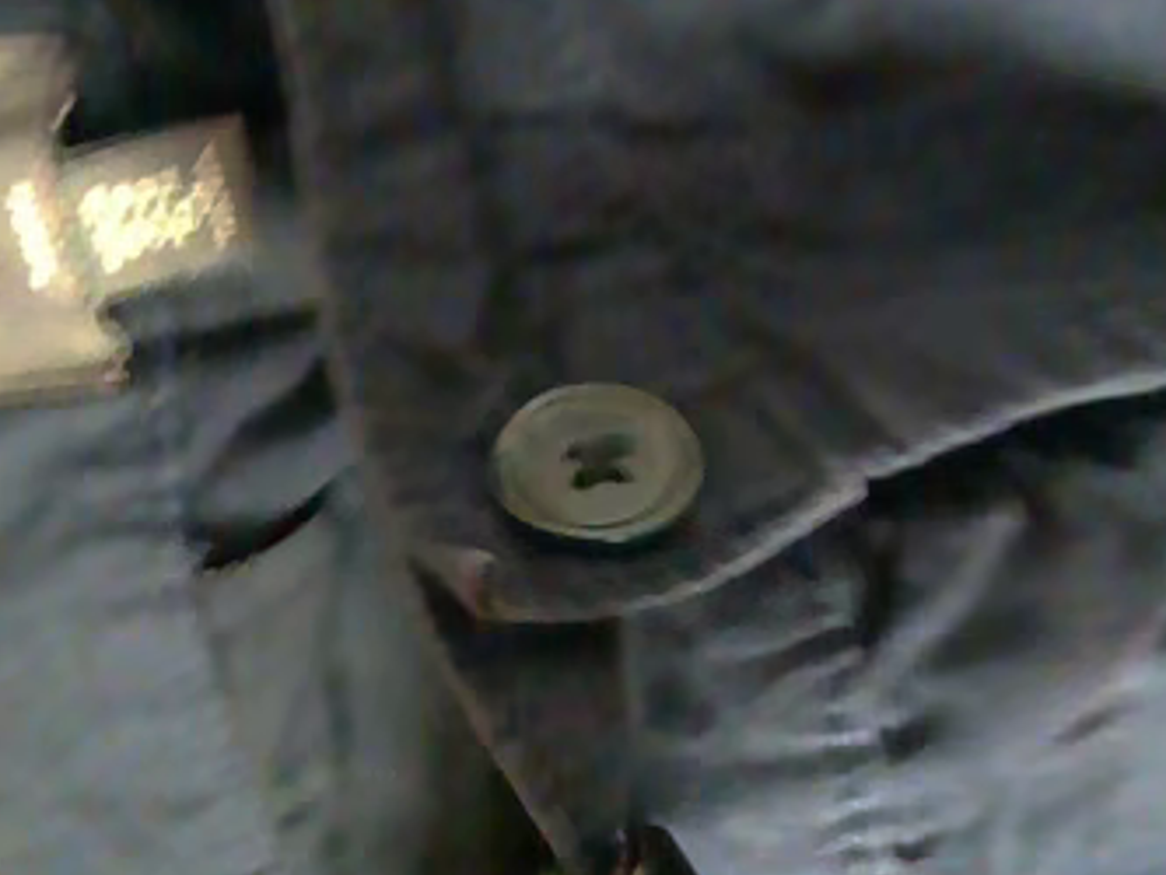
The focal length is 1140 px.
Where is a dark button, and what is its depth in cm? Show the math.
Location: (600, 460)
Opposite edges: (495, 465), (702, 465)
Size in pixels = 702 - 495 = 207 px
Actual size ≈ 2.7 cm
Depth = focal length · actual size / size in pixels = 1140 · 2.7 / 207 = 14.9 cm
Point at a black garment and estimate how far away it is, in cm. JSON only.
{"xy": [1104, 183], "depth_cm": 16.0}
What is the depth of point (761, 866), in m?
0.17
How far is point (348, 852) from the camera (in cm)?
16.7
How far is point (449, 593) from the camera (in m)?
0.15
